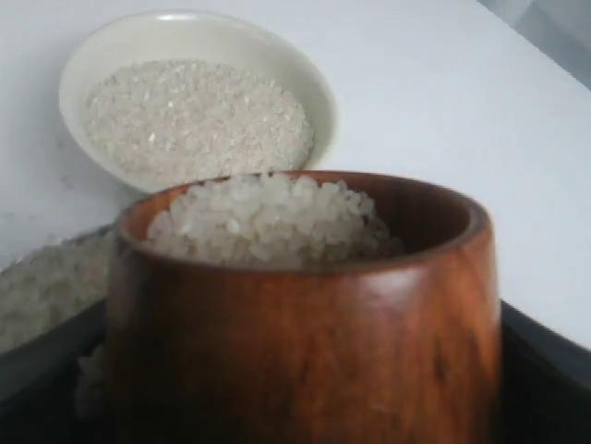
Q1. What's the distance to the wooden cup at (306, 333) from the camera position?
A1. 6.3 centimeters

Q2. Estimate how far from the lens the surface at (550, 314) is.
A2. 26.7 centimeters

Q3. Given the surface at (368, 90) and the white bowl at (319, 88), return the one farther from the camera.
A3. the surface at (368, 90)

Q4. What is the depth value of the surface at (255, 79)?
A4. 26.2 centimeters

Q5. depth from camera for the surface at (366, 168)
A5. 30.0 centimeters

Q6. Depth reading at the surface at (72, 186)?
A6. 23.5 centimeters

Q7. Calculate the distance from the surface at (255, 79) to the wooden cup at (306, 333).
A7. 22.0 centimeters

Q8. What is the distance between the camera and the surface at (63, 176)?
A8. 23.8 centimeters

